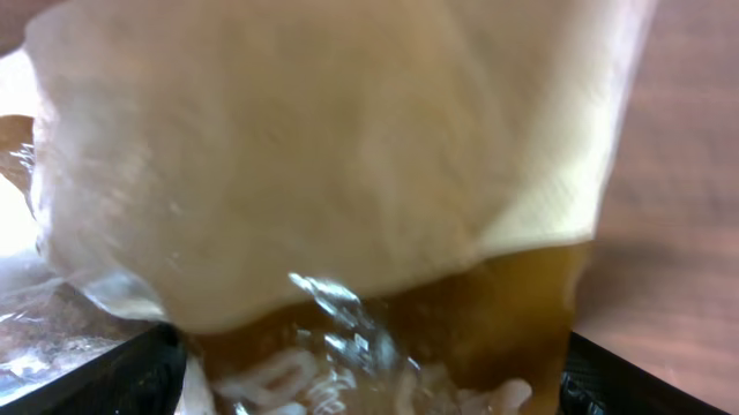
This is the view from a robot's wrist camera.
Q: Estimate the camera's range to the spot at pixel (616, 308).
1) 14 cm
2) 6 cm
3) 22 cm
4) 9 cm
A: 4
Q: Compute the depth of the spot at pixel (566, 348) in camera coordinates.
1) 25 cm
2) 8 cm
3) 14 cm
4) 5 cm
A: 2
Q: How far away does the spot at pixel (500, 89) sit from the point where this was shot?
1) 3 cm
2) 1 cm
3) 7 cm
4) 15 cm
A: 3
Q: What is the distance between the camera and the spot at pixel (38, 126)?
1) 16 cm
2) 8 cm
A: 2
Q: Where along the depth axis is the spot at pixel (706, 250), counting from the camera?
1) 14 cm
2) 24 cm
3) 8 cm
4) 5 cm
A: 3
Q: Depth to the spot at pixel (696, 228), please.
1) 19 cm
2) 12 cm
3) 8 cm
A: 3
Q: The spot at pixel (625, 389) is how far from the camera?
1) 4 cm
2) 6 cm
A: 2
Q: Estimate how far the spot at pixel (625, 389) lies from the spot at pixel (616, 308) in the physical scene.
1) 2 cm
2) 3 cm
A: 2
